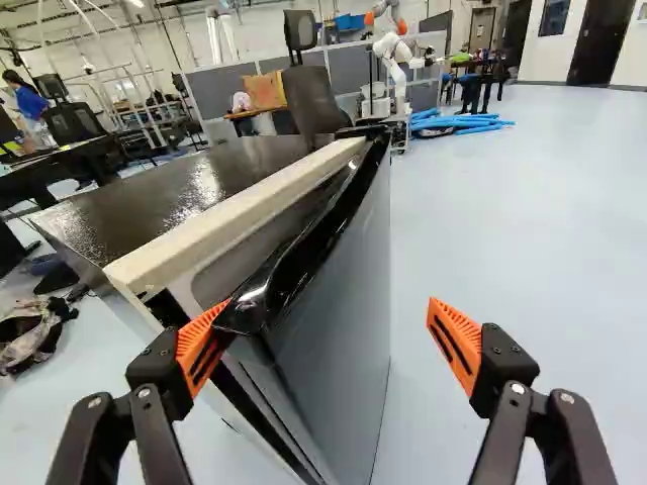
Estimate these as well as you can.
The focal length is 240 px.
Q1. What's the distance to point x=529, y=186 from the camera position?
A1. Approximately 186.4 centimeters.

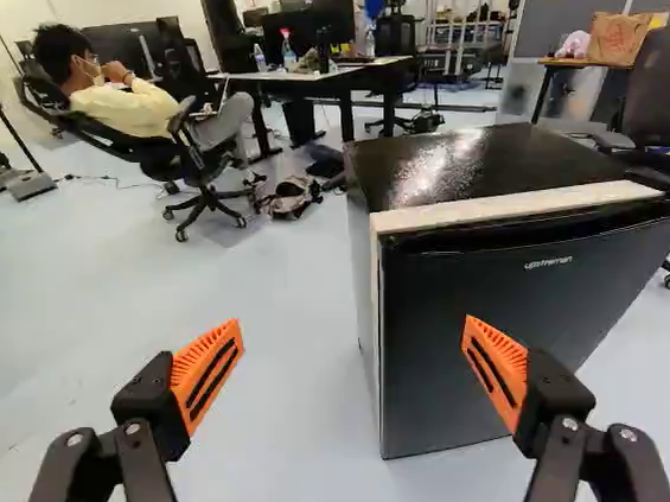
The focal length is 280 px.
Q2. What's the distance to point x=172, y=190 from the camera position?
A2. Approximately 256.6 centimeters.

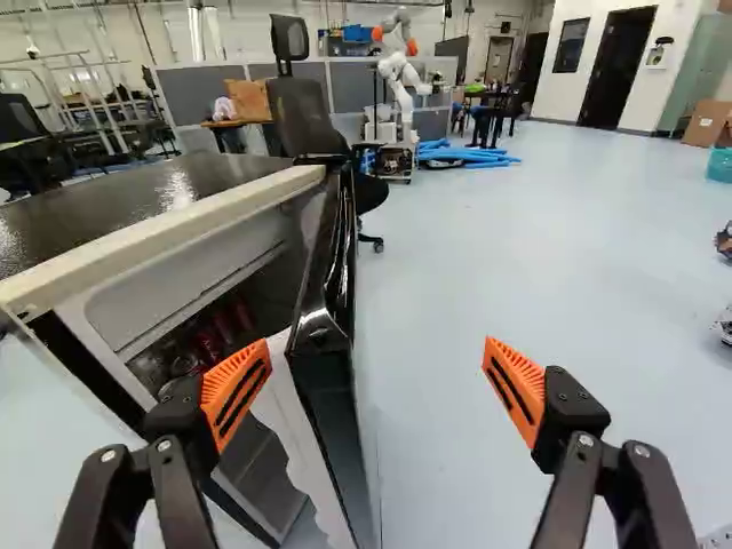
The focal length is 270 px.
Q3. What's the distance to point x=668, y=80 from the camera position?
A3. Approximately 442.2 centimeters.

